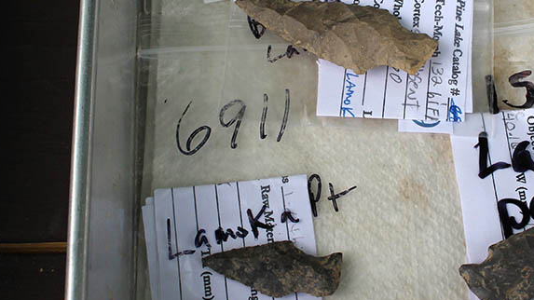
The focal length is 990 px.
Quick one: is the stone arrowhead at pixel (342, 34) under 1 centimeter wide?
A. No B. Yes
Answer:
A.
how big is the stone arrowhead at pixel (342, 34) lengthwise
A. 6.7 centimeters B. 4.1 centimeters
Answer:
A.
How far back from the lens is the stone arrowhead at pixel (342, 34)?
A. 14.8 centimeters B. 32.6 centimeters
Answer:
B.
